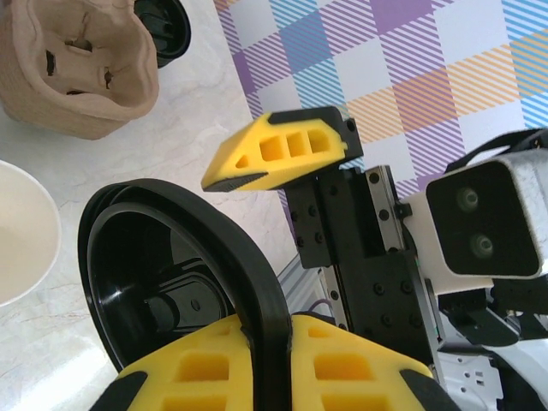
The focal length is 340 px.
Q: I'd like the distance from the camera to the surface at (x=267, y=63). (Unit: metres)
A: The camera is 0.693m from the surface at (x=267, y=63).
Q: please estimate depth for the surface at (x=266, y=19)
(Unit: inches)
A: I'd say 26.2in.
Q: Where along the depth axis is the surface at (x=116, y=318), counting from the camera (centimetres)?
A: Roughly 13.6cm.
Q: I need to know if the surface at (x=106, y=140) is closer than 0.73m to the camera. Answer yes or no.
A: yes
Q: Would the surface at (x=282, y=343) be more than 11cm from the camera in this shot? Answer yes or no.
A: no
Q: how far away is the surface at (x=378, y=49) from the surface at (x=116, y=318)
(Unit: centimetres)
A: Roughly 61.9cm in a straight line.
